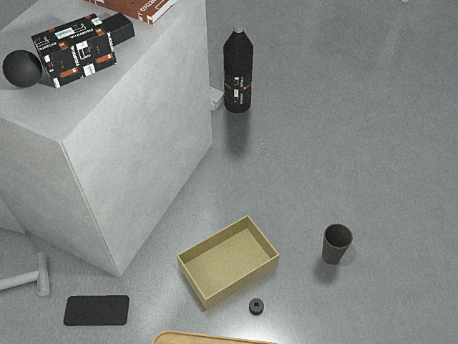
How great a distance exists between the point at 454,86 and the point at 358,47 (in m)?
0.357

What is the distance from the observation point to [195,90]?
125.0 cm

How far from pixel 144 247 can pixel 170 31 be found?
576mm

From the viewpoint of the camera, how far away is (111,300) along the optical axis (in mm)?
1205

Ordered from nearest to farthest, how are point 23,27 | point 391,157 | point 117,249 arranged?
point 23,27 → point 117,249 → point 391,157

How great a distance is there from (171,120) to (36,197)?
1.164 ft

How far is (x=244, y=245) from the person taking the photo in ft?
4.266

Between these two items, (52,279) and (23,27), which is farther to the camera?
(52,279)

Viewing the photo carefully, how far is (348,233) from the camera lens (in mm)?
1210

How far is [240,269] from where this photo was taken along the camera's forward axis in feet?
4.133

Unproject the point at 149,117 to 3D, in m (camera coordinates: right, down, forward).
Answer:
(-0.174, -0.120, 1.076)

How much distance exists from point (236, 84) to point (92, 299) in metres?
0.739

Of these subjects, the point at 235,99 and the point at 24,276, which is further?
the point at 235,99

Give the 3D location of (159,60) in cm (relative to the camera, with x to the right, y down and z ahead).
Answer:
(-14.4, -23.3, 102.3)

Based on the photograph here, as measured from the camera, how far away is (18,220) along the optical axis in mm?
1282

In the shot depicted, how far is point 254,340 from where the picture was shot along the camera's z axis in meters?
1.143

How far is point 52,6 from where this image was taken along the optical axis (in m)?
1.049

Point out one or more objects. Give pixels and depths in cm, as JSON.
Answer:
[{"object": "box", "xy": [75, 49], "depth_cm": 86.6}]
